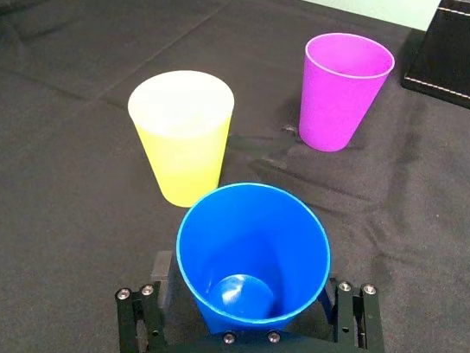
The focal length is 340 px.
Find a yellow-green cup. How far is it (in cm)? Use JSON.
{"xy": [183, 137], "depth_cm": 18.5}
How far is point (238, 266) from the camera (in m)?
0.192
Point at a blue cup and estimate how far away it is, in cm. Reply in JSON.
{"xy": [251, 258], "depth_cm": 18.7}
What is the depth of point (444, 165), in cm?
28.3
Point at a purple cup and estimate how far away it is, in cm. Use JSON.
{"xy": [343, 90], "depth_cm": 23.6}
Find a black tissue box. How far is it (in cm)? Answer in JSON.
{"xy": [460, 32], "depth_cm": 30.0}
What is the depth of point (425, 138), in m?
0.305
